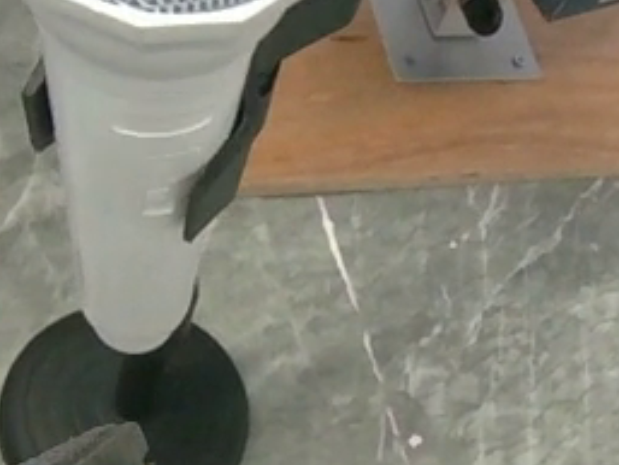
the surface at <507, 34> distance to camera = 25.9 in
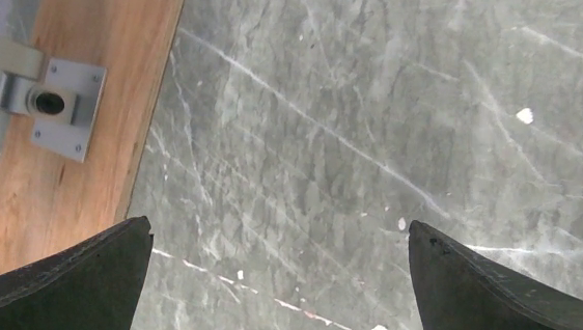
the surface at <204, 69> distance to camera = 16.4 in
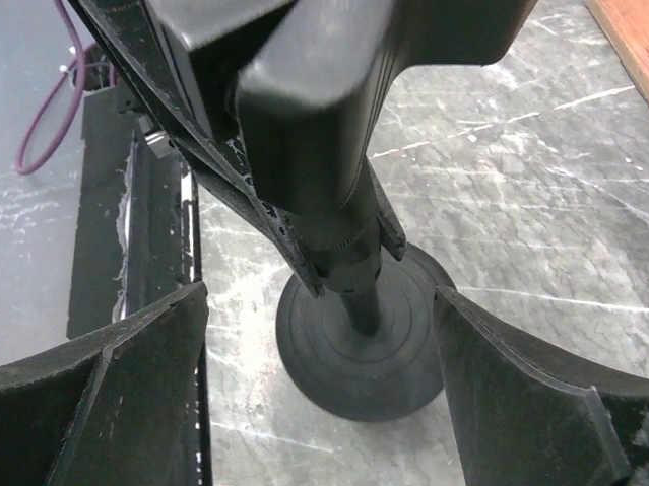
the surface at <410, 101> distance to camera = 16.3 in
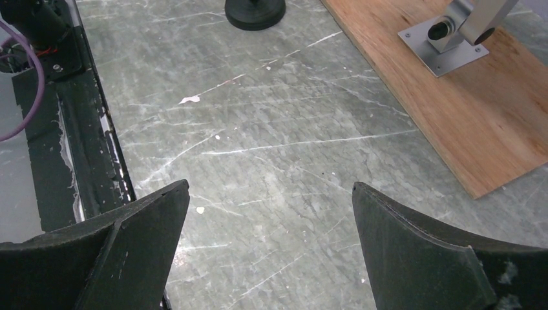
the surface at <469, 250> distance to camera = 2.3 in
